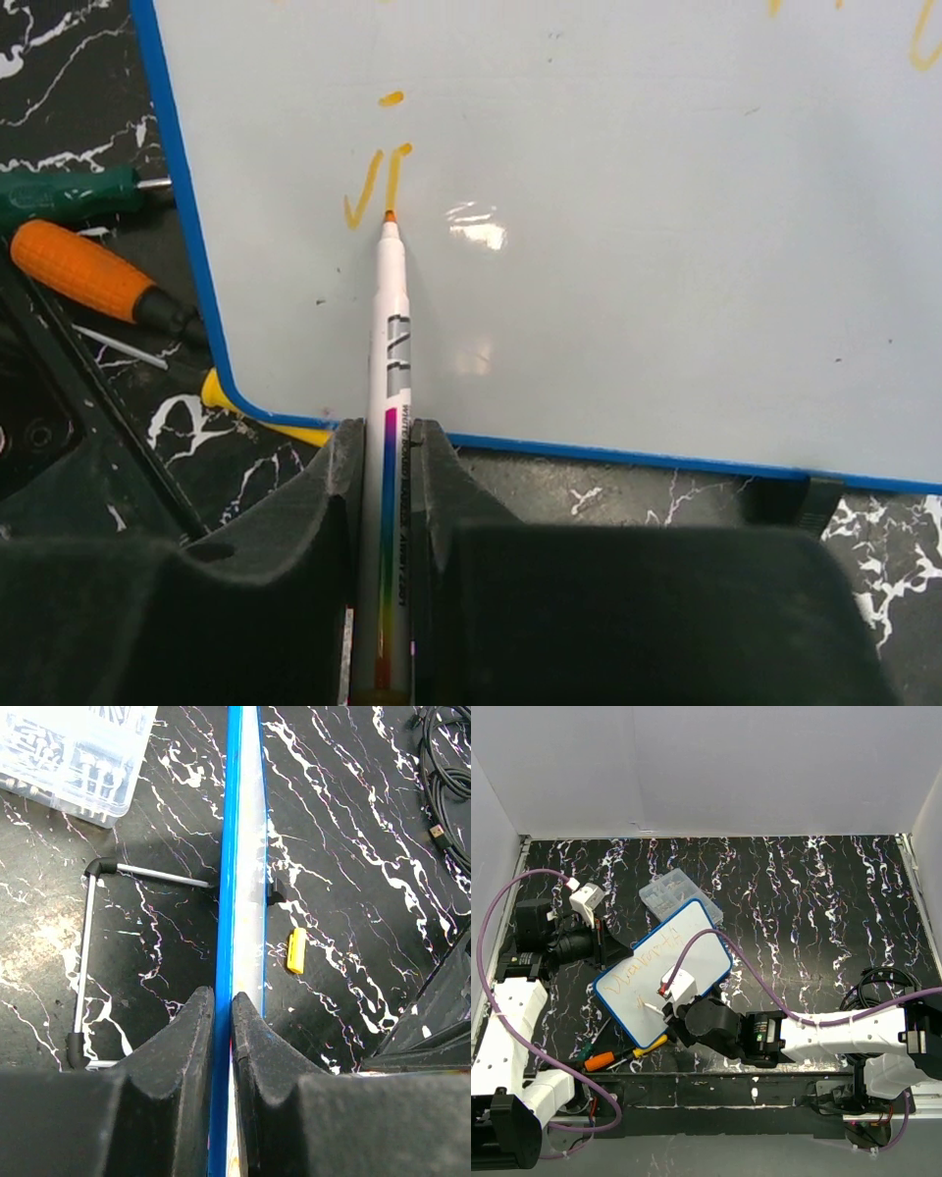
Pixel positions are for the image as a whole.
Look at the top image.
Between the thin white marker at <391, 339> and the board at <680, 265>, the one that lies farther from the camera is the board.
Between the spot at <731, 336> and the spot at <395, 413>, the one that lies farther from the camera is the spot at <731, 336>.
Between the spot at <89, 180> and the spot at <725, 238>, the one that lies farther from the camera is the spot at <89, 180>.
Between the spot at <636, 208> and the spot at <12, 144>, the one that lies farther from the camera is the spot at <12, 144>.
